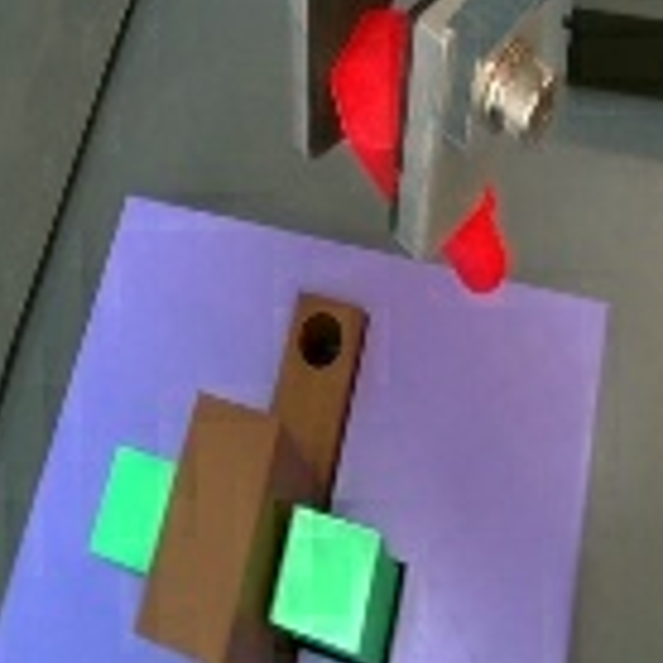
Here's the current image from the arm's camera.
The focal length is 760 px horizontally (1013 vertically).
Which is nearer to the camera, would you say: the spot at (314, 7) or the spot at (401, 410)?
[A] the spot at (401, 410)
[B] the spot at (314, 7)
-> [B] the spot at (314, 7)
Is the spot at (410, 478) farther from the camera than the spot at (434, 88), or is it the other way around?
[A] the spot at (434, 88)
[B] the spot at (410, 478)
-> [B] the spot at (410, 478)
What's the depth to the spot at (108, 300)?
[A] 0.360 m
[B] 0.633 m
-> [A] 0.360 m
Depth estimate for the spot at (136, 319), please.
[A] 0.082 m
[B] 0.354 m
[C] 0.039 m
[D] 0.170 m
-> [B] 0.354 m
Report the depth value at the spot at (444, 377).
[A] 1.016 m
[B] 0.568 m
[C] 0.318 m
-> [C] 0.318 m
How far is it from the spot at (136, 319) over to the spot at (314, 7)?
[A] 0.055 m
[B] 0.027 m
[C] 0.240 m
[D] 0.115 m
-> [C] 0.240 m
